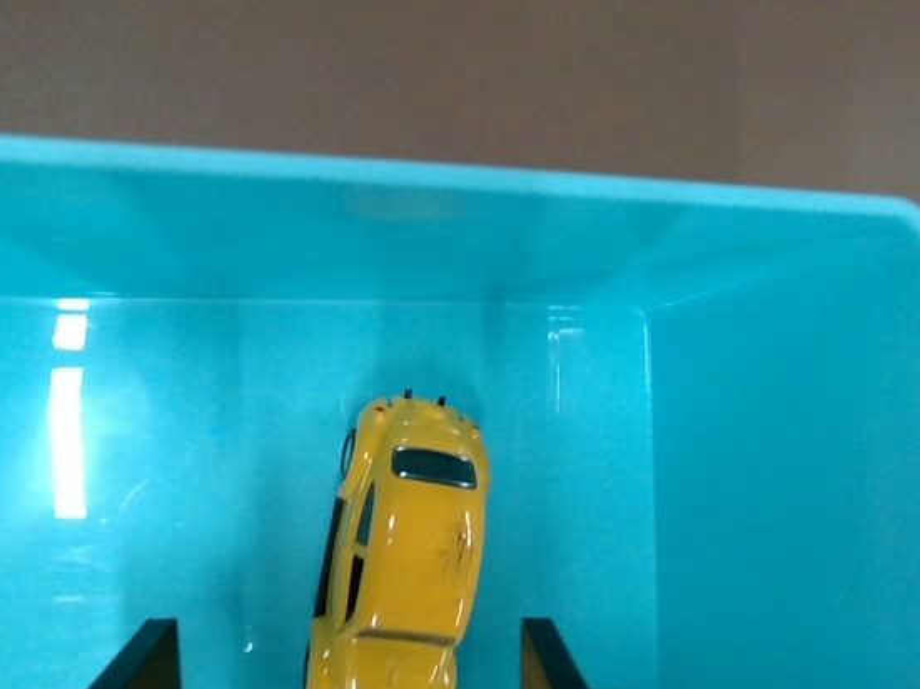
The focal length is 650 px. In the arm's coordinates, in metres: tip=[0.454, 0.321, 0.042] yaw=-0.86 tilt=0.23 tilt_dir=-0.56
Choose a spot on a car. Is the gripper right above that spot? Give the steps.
Car: at (403, 568)
Spot straight below the gripper: (337, 604)
Gap right in the picture ~ 0.018 m
Gap up in the picture ~ 0.012 m
Picture right, in the arm's axes = (cos(yaw), sin(yaw)) = (cos(-0.86), sin(-0.86)) = (0.652, -0.758)
Picture up, in the arm's axes = (-sin(yaw), cos(yaw)) = (0.758, 0.652)
Move = gap right * picture right + gap up * picture up = 0.018 * (0.652, -0.758) + 0.012 * (0.758, 0.652) = (0.021, -0.006) m
Goal = tip + move = (0.454, 0.321) + (0.021, -0.006) = (0.475, 0.315) m
Distance to move = sqrt(0.021**2 + (-0.006)**2) = 0.022 m
Lined up (within 0.02 m)? 0.022 >= 0.02, so no
